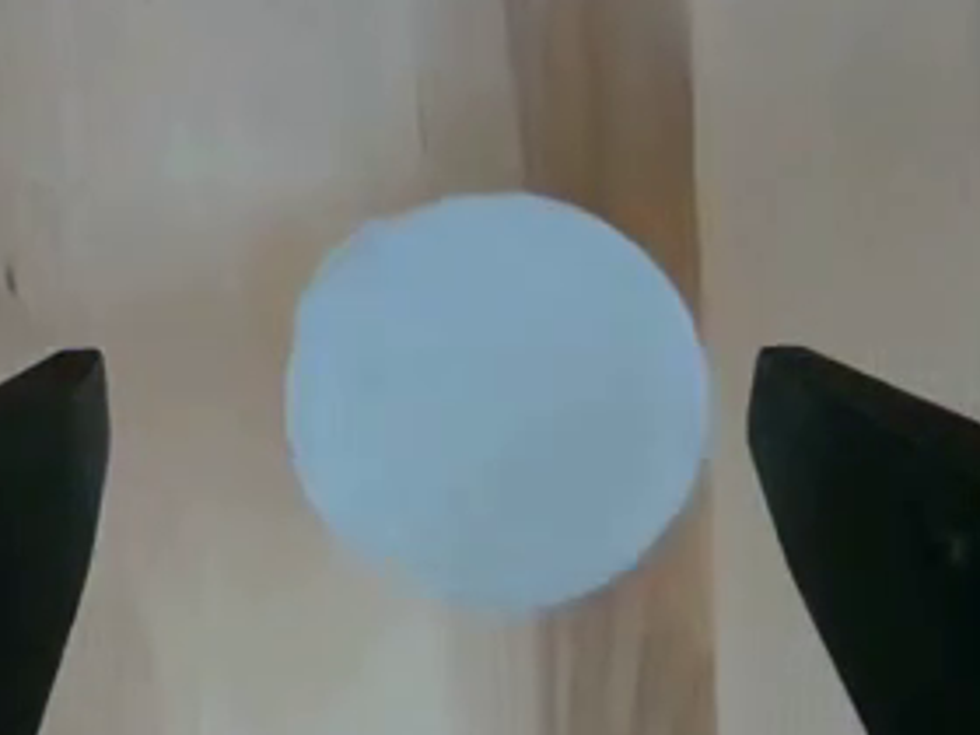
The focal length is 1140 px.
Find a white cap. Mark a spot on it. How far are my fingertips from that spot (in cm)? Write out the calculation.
Where the fingertips would meet: pixel (443, 401), depth ≈ 11.0 cm
White cap: pixel (495, 404), depth ≈ 11.9 cm
Ahead = object depth - fingertip depth = 11.9 - 11.0 = 0.9 cm
Right of the fingertips ≈ 0.6 cm
Down from the fingertips ≈ 0.2 cm
Total distance = √(ahead² + right² + down²) = √(0.9² + 0.6² + 0.2²) = 1.1 cm
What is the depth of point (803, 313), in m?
0.18
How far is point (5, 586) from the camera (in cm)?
8.2
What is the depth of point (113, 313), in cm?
19.2
